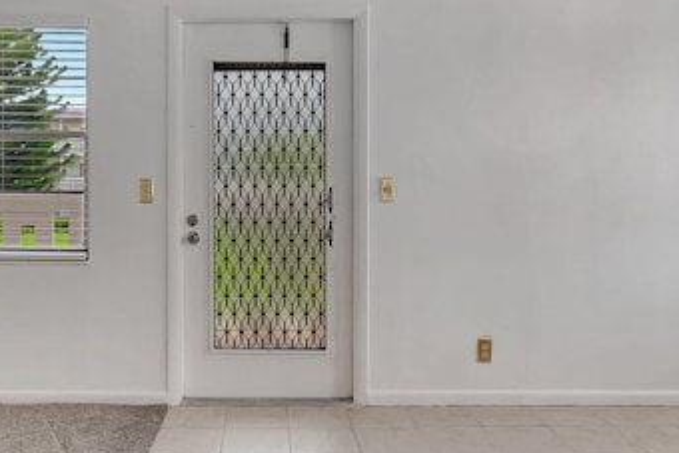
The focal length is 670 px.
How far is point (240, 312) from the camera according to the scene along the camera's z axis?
11.4ft

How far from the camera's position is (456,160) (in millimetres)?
3464

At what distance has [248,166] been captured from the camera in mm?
3426

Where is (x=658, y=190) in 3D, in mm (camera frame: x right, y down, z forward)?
(1596, -192, 3567)

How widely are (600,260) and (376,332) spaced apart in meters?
1.19

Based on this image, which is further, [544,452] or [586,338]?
[586,338]

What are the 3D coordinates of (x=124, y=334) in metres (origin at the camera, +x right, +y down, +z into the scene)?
(-1.11, 0.55, 3.37)

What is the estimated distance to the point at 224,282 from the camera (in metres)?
3.46

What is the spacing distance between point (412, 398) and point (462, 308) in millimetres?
522

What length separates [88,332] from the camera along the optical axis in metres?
3.35

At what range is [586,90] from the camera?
350 centimetres

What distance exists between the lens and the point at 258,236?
346 cm

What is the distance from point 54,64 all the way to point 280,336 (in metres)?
1.84

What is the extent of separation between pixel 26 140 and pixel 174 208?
0.85 m

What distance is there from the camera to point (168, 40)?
3274mm

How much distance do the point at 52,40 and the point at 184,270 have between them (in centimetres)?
138

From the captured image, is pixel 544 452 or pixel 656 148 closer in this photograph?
pixel 544 452

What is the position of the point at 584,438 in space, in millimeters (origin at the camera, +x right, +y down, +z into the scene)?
(1075, 936, 3180)

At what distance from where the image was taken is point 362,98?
11.1ft

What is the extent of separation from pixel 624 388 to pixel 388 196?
5.07 ft
